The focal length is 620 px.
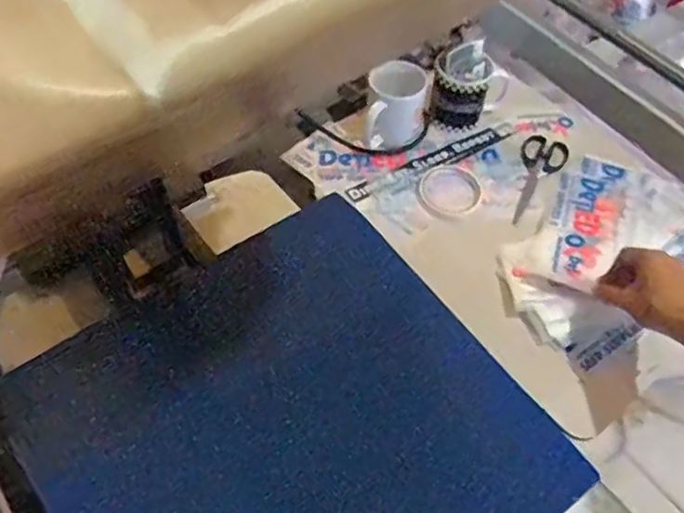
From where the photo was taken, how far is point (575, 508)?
0.52 meters

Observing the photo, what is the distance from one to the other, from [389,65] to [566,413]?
49.2cm

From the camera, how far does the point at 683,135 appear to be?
103.0 cm

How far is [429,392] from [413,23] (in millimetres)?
486

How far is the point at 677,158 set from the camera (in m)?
1.08

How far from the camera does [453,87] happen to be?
33.79 inches

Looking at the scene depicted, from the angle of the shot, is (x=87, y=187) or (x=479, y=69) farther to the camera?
(x=479, y=69)

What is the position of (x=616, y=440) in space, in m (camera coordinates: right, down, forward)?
(0.615, 0.413, 1.385)

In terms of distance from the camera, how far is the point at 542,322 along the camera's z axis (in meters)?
0.73

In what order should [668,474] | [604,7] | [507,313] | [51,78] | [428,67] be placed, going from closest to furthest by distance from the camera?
[51,78], [507,313], [428,67], [668,474], [604,7]

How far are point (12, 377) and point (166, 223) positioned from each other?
23.4cm

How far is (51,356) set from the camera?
681 millimetres

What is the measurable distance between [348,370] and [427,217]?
25.4 cm

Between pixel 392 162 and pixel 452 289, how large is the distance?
0.21 meters

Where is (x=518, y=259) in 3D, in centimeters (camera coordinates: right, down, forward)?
(22.1, 0.4, 77.7)

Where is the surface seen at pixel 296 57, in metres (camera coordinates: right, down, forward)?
(-0.063, -0.279, 0.865)

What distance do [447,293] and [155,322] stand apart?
1.158 ft

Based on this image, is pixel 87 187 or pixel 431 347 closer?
pixel 431 347

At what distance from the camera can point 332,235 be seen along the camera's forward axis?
674 mm

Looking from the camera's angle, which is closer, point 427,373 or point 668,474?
point 427,373

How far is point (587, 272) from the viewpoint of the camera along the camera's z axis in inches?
29.13

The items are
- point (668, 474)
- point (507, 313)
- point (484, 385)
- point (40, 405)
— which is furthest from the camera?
point (668, 474)

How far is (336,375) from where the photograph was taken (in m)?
0.66
